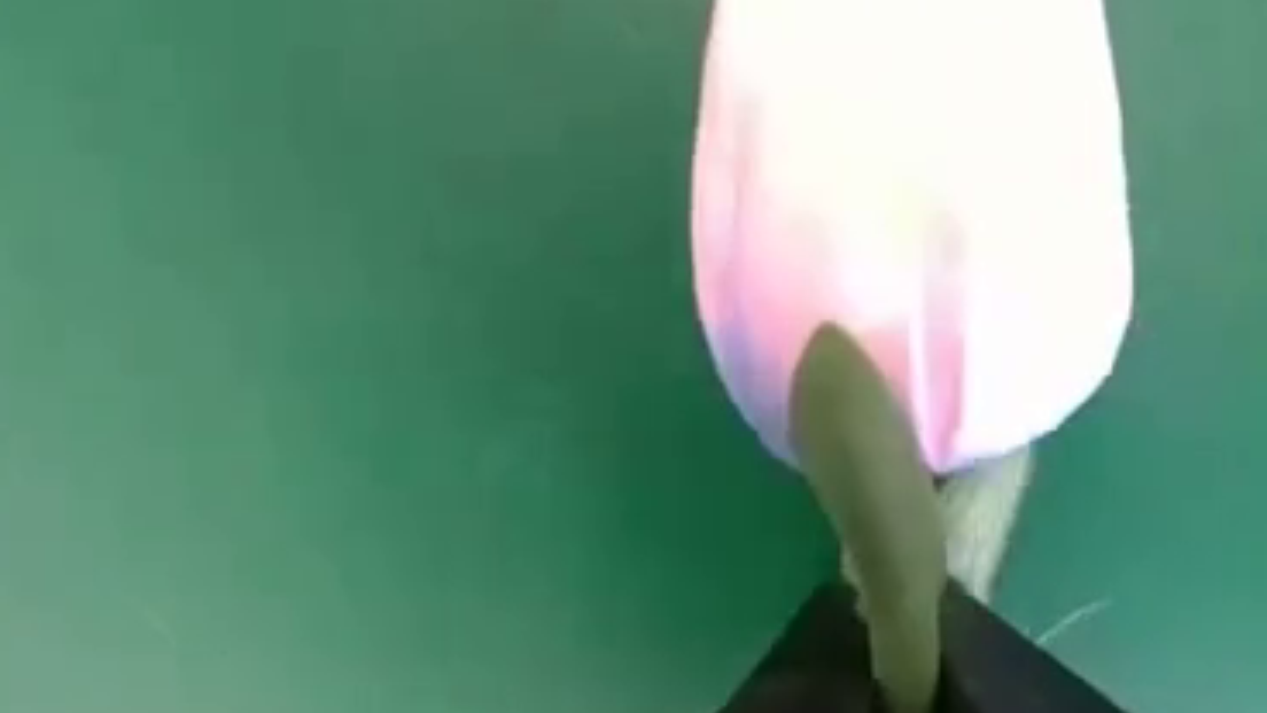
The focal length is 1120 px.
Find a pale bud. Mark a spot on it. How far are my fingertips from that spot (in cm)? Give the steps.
Where the fingertips would meet: at (884, 629), depth ≈ 10.9 cm
Pale bud: at (910, 136), depth ≈ 9.7 cm
Forward = object depth - fingertip depth = 9.7 - 10.9 = -1.2 cm
Right of the fingertips ≈ 0.1 cm
Down from the fingertips ≈ -4.5 cm
Distance = √(forward² + right² + down²) = √((-1.2)² + 0.1² + (-4.5)²) = 4.7 cm
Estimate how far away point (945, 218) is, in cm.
9.7
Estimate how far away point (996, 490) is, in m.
0.107
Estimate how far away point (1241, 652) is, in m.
0.112
